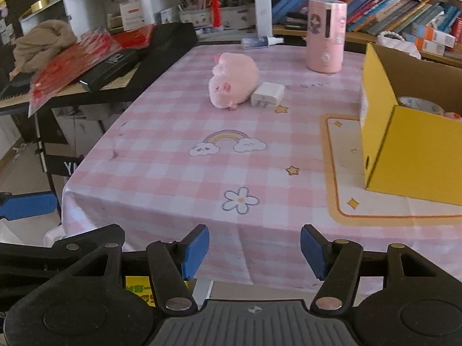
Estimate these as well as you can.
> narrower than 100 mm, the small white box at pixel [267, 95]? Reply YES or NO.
YES
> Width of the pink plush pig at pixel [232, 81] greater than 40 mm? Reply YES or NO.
YES
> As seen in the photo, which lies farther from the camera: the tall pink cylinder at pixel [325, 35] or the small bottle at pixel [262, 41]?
The small bottle is deeper.
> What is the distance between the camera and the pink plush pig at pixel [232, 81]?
I'd say 388 mm.
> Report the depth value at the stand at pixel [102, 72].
I'd say 504 mm.
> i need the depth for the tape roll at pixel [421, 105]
Roughly 361 mm from the viewpoint.
